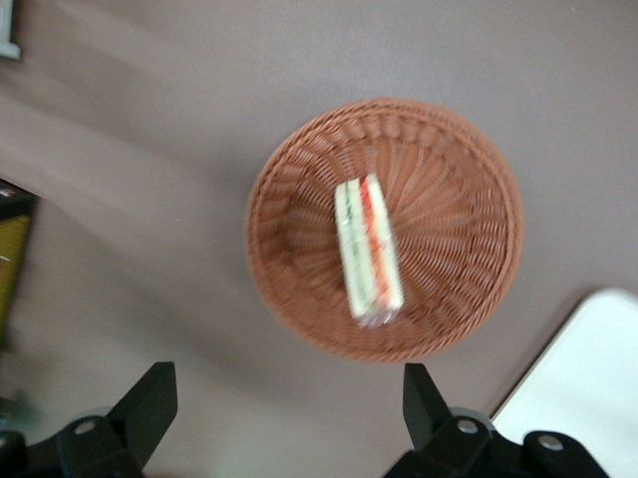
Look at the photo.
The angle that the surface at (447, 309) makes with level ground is 57 deg.
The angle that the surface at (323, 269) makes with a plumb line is 87 deg.
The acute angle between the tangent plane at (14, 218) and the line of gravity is 5 deg.
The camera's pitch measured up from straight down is 17 deg.
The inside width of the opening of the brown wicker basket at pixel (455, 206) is 10.8 in.
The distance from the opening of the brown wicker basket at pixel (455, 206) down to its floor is 1.7 in.
